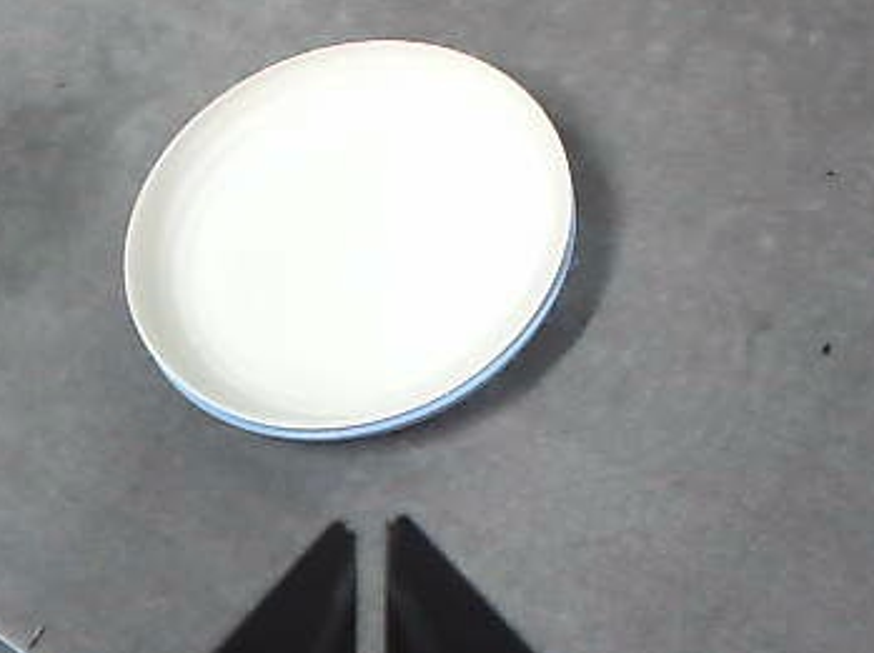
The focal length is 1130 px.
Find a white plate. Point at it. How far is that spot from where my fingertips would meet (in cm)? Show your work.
Where the fingertips would meet: at (374, 557), depth ≈ 12.3 cm
White plate: at (349, 246), depth ≈ 51.3 cm
Forward = object depth - fingertip depth = 51.3 - 12.3 = 39.0 cm
Right of the fingertips ≈ -0.8 cm
Down from the fingertips ≈ -4.8 cm
Distance = √(forward² + right² + down²) = √(39.0² + (-0.8)² + (-4.8)²) = 39.3 cm
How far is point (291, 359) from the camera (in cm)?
48.7
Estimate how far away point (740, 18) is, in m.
0.542
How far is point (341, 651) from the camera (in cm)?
9.8
